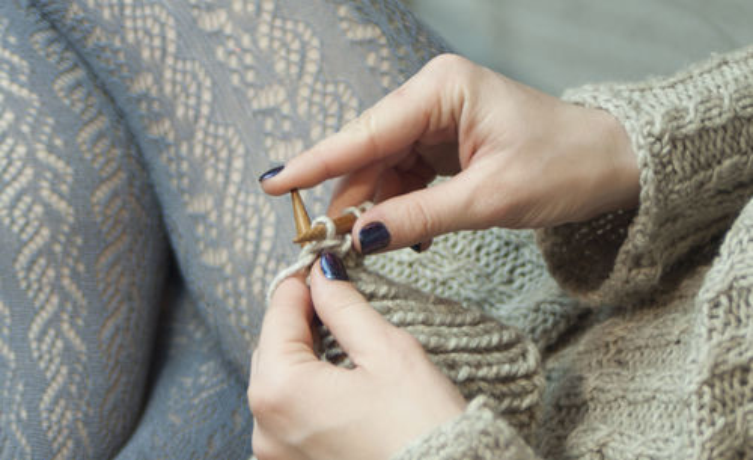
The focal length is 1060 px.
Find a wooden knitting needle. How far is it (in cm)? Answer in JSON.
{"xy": [321, 230], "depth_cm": 43.3}
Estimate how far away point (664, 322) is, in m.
0.48
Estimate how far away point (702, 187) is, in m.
0.46
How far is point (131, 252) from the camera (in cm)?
55.9
